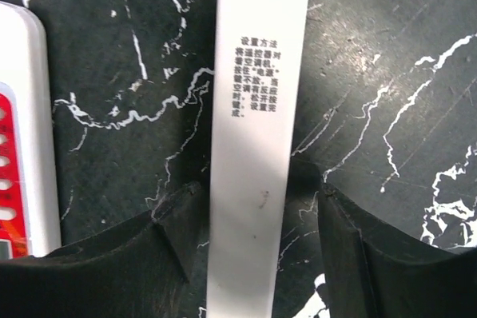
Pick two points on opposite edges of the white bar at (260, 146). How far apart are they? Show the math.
Actual span ~ 2.8 cm
Edges: (211, 143), (290, 148)
Span in the image = sqrt((290 - 211)**2 + (148 - 143)**2) = 79 px
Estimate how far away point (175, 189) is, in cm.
15.7
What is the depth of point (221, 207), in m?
0.132
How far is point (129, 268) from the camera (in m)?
0.074
